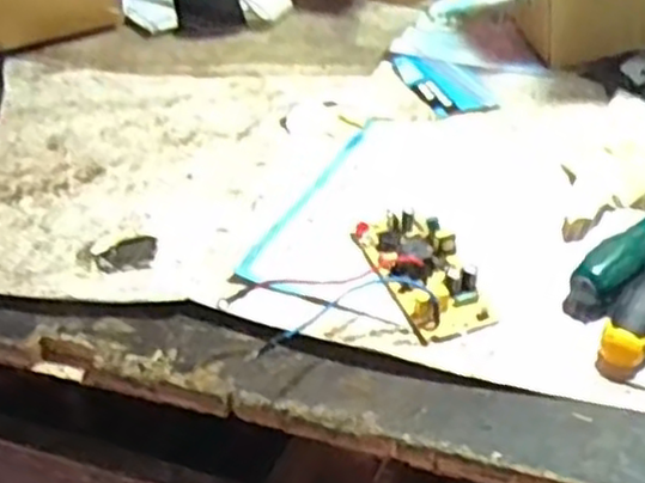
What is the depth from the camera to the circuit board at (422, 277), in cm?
50.0
